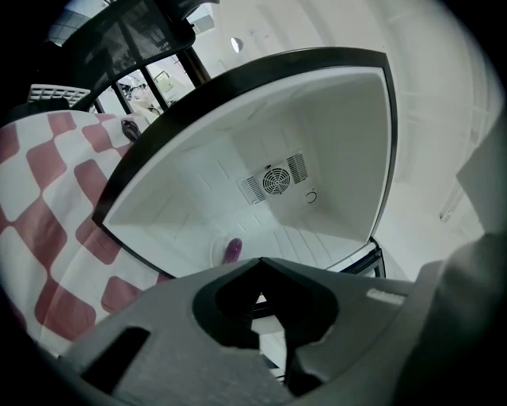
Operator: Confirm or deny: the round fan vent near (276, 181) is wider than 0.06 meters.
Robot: Yes.
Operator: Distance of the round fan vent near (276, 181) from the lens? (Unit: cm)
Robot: 35.7 centimeters.
